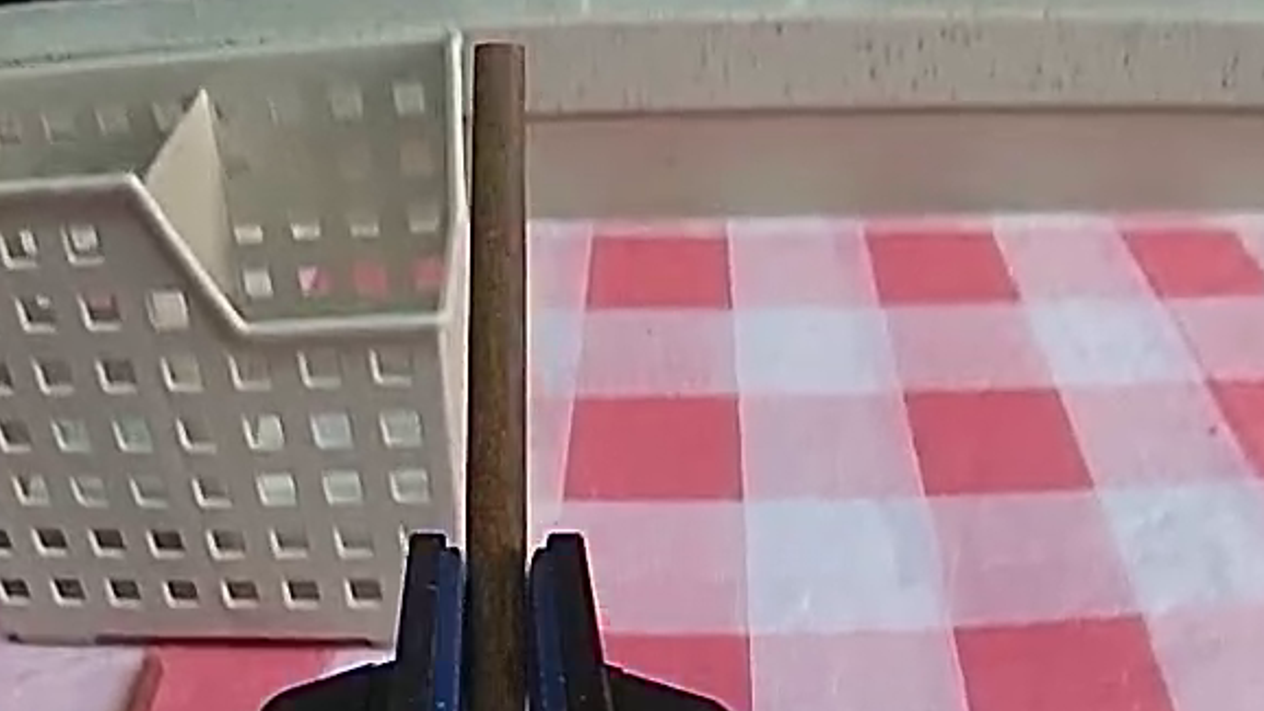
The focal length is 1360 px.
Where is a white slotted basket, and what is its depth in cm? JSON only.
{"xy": [171, 300], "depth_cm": 30.9}
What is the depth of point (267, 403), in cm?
32.1
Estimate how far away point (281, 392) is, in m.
0.319
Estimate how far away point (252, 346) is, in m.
0.313
